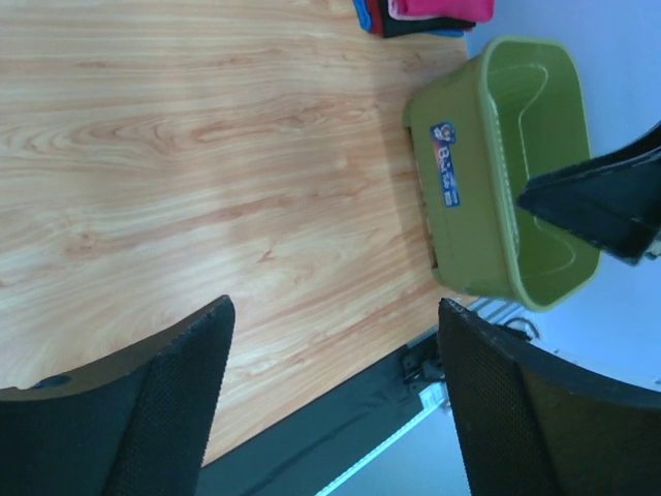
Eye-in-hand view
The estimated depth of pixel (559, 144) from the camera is 69.1 cm.
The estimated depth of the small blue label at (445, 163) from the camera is 58.2 cm.
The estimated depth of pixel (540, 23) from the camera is 69.4 cm.
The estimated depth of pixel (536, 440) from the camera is 7.4 cm.
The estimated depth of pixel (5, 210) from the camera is 35.6 cm.
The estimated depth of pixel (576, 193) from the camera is 26.7 cm.
